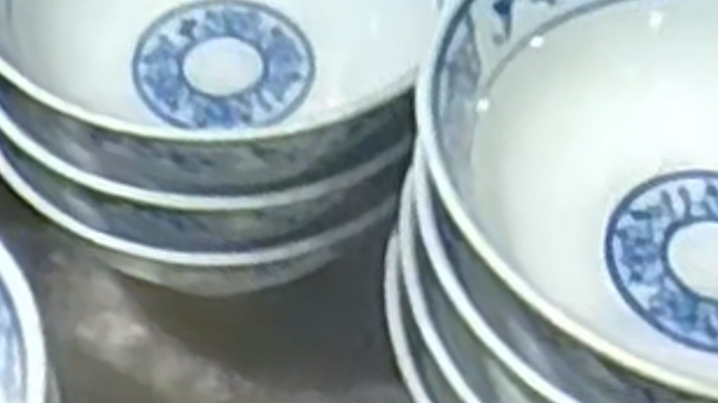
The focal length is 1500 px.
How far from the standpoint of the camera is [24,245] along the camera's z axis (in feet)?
2.12

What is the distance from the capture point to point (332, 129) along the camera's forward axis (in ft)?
1.62

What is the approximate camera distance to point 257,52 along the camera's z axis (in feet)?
1.93

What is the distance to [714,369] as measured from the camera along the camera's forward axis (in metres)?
0.48

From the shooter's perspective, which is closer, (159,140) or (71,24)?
(159,140)

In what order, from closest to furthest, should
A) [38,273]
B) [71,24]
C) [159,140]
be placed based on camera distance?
[159,140]
[71,24]
[38,273]

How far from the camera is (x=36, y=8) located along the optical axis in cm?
54.7

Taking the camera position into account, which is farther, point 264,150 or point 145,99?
point 145,99

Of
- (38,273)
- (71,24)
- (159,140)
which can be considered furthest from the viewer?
(38,273)

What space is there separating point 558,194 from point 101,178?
0.502 ft

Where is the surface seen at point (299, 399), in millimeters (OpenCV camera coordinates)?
(-24, 80, 612)

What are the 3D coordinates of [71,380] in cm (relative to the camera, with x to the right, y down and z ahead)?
(-11.7, 7.3, 60.4)

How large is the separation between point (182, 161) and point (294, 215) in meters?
0.05

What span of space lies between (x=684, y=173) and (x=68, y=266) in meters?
0.27

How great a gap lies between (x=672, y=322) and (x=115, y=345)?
0.768 ft

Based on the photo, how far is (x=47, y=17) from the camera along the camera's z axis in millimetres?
550

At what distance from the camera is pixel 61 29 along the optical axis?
554 mm

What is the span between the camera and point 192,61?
584 millimetres

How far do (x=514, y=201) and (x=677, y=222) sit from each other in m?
0.05

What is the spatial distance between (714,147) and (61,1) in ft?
0.80

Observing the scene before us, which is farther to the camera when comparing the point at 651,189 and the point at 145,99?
the point at 145,99

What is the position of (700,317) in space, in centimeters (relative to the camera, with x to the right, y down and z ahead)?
(10.7, 3.6, 48.7)

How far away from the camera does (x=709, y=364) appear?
1.564ft
